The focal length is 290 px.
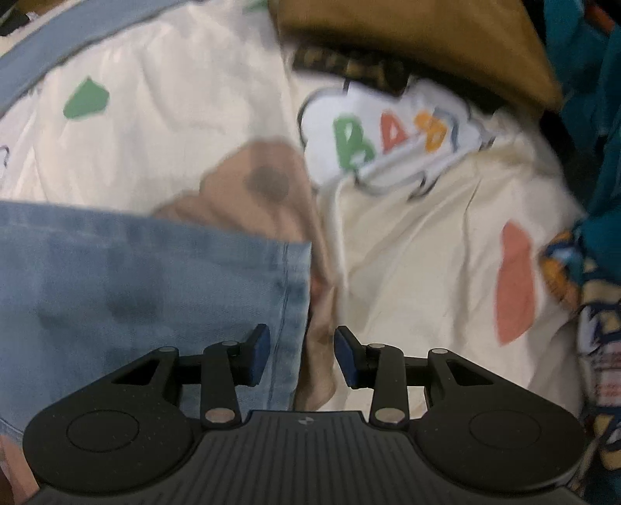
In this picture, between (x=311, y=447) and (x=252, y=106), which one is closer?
(x=311, y=447)

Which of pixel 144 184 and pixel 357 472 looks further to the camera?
pixel 144 184

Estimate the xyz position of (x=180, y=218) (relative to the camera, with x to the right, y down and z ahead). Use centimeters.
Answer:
(-8.7, -3.1, 17.8)

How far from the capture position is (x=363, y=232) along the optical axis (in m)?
0.180

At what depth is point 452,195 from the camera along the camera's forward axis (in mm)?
188

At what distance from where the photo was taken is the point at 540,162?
0.201 m

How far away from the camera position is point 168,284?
16.3 centimetres

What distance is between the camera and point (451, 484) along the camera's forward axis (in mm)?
35

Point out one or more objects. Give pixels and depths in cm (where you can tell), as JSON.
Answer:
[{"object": "brown folded garment", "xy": [408, 35], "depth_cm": 14.5}, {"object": "blue denim trousers", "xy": [116, 295]}, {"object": "cream printed sheet", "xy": [419, 241], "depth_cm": 18.2}]

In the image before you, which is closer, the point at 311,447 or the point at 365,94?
the point at 311,447

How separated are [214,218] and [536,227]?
0.813ft

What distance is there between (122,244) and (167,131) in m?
0.094

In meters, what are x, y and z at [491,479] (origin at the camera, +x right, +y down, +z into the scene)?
(0.032, 0.038, 0.033)

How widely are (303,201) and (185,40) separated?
22.4cm

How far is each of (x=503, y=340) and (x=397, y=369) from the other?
0.487 feet

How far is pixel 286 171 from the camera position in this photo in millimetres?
182

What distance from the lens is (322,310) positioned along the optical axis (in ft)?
0.543

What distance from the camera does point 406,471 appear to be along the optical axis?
0.132 feet
